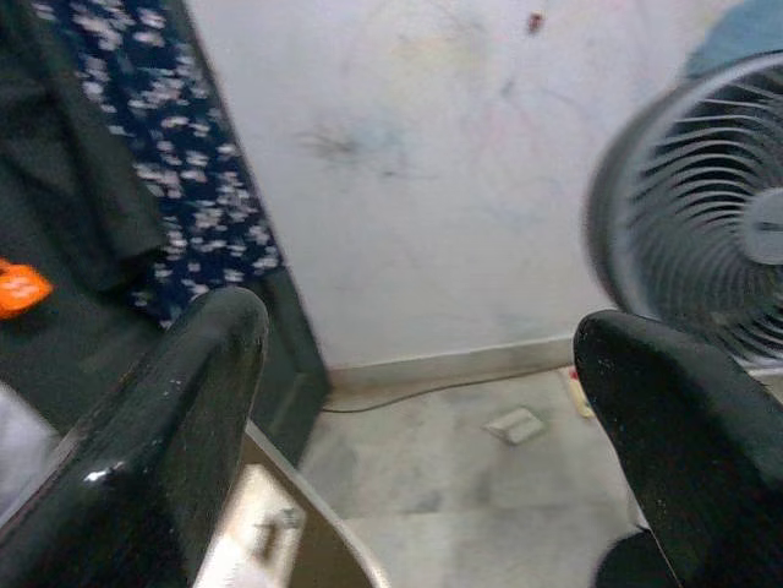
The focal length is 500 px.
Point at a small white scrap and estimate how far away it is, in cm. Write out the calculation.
Pixel: (518, 425)
Opposite edges: (497, 437), (535, 415)
Span in the image = √((535 − 497)² + (437 − 415)²) = 44 px
True span ≈ 10.7 cm
Distance = focal length × true span / span in the image = 500 × 10.7 / 44 = 121.6 cm
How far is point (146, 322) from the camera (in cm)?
86.0
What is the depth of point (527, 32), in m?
1.055
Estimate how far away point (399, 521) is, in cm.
103.3
